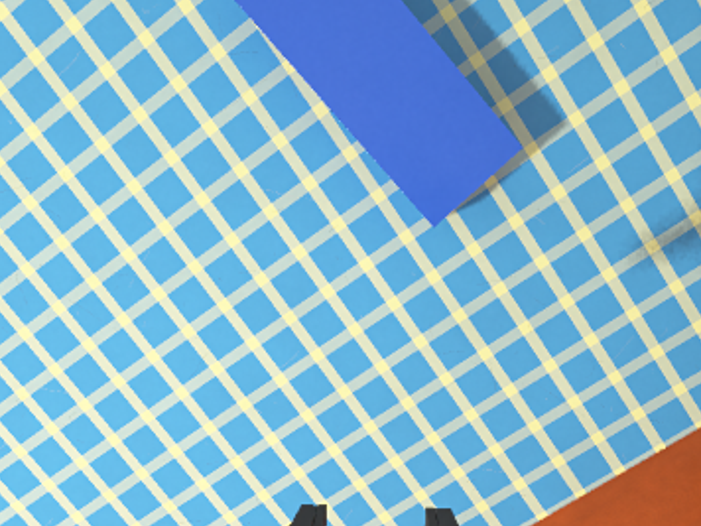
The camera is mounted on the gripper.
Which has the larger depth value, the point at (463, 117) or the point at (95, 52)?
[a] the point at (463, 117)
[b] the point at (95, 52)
[b] the point at (95, 52)
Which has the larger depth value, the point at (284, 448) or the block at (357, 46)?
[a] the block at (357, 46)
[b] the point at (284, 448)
[b] the point at (284, 448)
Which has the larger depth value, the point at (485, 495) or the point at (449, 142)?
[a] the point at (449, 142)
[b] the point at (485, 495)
[b] the point at (485, 495)
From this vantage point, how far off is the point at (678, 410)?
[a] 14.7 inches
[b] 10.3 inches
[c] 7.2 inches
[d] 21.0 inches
[b] 10.3 inches
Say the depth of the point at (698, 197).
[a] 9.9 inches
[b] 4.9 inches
[a] 9.9 inches
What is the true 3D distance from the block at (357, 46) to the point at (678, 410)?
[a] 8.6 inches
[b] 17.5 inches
[a] 8.6 inches
